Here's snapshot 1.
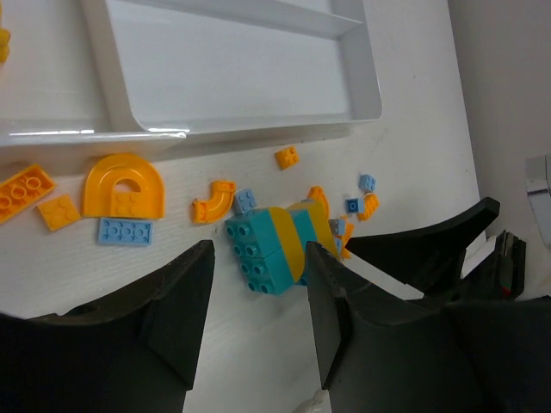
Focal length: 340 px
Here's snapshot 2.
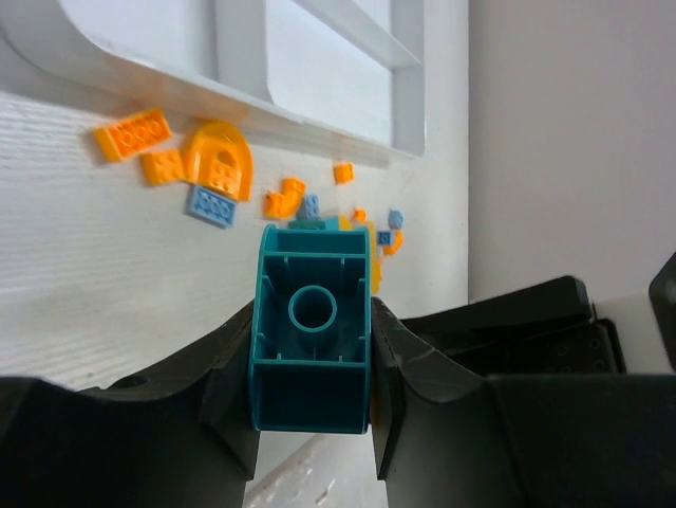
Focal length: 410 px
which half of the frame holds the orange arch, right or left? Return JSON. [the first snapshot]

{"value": "left"}

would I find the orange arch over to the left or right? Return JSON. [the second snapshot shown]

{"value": "left"}

